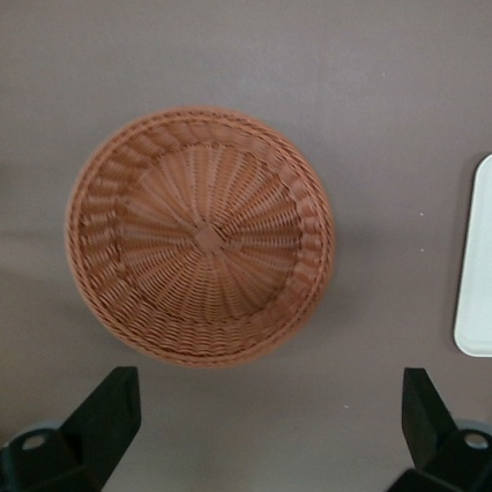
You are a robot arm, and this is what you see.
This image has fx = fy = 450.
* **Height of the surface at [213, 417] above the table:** 0 inches
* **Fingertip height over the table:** 15 inches
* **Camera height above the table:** 21 inches
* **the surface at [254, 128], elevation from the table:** 2 inches
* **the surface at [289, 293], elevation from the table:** 1 inch
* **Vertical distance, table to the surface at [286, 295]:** 1 inch
